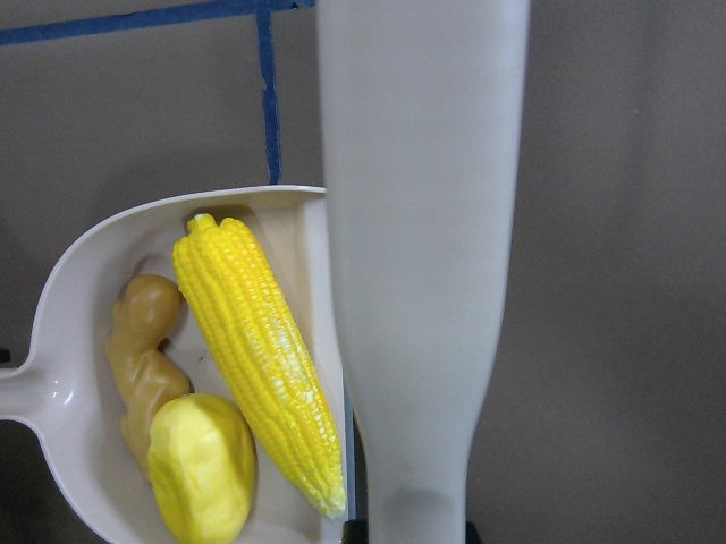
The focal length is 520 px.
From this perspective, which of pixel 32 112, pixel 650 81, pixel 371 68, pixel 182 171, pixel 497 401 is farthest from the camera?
pixel 32 112

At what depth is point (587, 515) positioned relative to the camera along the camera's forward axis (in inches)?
12.67

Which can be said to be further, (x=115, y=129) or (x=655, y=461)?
(x=115, y=129)

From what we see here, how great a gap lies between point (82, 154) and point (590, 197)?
0.332 m

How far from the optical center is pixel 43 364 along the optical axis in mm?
307

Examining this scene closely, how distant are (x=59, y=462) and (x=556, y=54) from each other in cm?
35.6

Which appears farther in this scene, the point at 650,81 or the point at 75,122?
the point at 75,122

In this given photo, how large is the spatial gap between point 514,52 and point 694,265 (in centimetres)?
24.3

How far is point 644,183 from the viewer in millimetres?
271

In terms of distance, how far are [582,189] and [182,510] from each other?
0.281 metres

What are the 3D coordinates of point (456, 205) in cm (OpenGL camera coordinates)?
(1.5, 1.1, -8.7)

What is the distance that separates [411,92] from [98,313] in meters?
0.294

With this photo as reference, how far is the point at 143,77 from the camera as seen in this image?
1.110 ft

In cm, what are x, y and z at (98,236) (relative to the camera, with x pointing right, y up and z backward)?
(-14.8, 1.9, -29.1)

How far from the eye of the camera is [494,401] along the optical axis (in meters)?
0.322

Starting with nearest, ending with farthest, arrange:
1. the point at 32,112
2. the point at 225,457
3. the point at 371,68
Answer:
the point at 371,68 < the point at 225,457 < the point at 32,112

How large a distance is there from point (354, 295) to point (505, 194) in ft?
0.105

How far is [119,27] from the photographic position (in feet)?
1.099

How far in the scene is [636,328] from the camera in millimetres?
289

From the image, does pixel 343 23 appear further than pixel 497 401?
No

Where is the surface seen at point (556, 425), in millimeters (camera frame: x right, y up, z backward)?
(115, -93, -315)

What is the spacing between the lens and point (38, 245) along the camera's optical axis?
396 mm

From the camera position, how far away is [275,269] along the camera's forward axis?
0.309 metres
